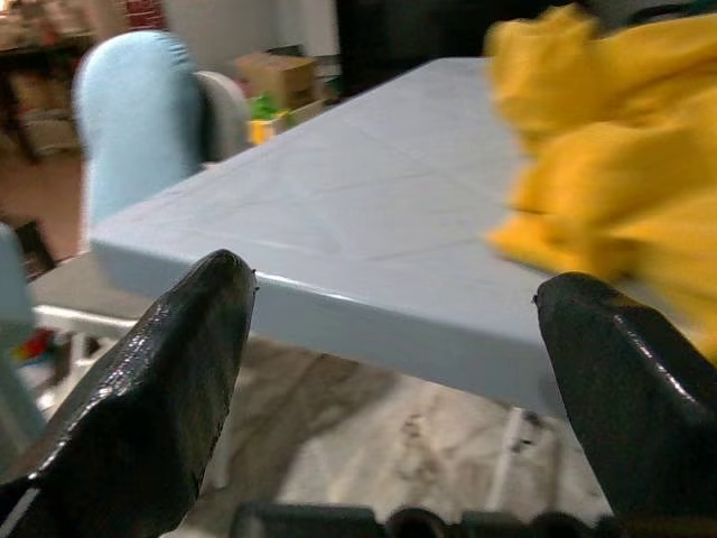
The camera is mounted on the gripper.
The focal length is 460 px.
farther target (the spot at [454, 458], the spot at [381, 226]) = spot at [454, 458]
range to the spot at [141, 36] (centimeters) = 88.7
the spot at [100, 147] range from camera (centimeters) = 93.6
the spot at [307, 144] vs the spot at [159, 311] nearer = spot at [159, 311]
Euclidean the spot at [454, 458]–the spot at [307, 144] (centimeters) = 76.0
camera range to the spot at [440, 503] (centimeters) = 86.9
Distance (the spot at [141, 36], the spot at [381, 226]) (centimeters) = 86.7
